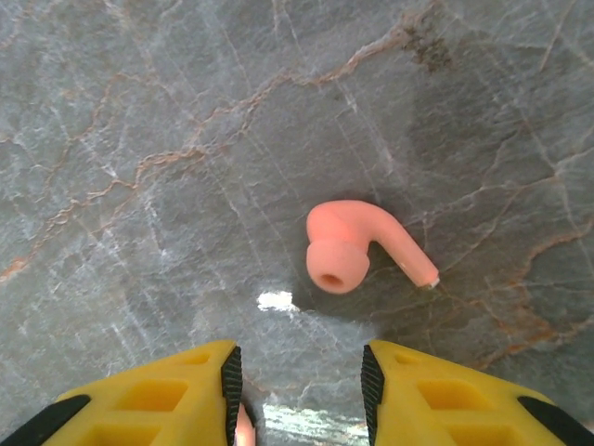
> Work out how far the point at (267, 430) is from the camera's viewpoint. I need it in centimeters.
About 12.3 cm from the camera.
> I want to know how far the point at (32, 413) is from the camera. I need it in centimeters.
That's 19.4 cm.
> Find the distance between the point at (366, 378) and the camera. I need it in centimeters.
I'd say 8.9 cm.
